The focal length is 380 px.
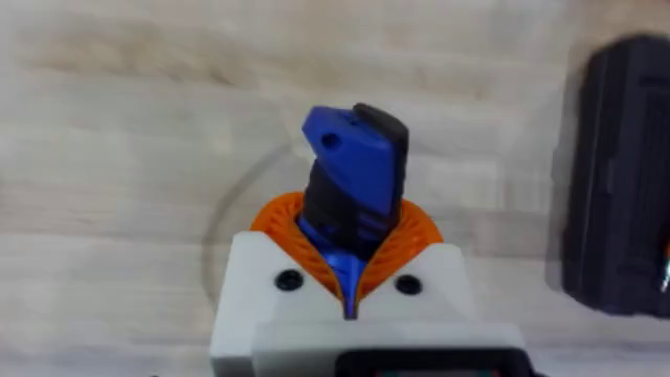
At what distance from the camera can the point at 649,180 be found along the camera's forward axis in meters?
0.332

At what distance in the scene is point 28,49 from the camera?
1.085 feet

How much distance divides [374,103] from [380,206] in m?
0.219

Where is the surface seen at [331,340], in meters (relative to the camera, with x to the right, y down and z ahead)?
(-0.002, 0.041, 0.100)

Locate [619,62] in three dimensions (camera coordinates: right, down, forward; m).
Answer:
(0.248, -0.107, 0.339)

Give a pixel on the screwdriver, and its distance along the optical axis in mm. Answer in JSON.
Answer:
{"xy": [356, 172], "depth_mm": 166}

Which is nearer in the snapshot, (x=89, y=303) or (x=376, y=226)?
(x=376, y=226)

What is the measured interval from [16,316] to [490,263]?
0.435 meters

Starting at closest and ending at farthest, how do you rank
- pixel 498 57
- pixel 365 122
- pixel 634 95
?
pixel 365 122, pixel 634 95, pixel 498 57

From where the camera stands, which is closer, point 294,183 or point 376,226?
point 376,226

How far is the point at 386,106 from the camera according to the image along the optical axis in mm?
369

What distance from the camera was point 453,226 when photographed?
378 mm

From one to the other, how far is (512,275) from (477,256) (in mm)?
42

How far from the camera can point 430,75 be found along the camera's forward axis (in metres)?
0.373

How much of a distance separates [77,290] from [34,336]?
53 mm

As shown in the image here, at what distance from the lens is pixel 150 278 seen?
1.131ft

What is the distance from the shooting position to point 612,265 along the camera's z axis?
33.2cm

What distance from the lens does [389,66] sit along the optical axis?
1.209 ft
